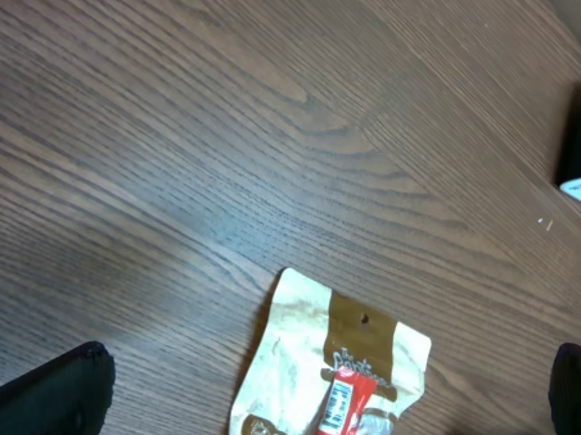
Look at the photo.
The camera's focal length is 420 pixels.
Depth comparison between the spot at 72,316 and the spot at 59,388: which is farther?
The spot at 72,316
Relative to the camera, is the spot at 324,82 farther off than the spot at 86,132? (Y/N)
Y
what is distance of the spot at 273,67 to the camera
Use centimetres.
29 cm
What's the z-distance of the spot at 152,166 from the camera? Use centimetres.
26 cm
Estimate how far from the lens the spot at 125,272 is. Use centimetres.
25 cm
For the log: distance between the spot at 152,166 and the spot at 324,82? Use centimetres.
13 cm
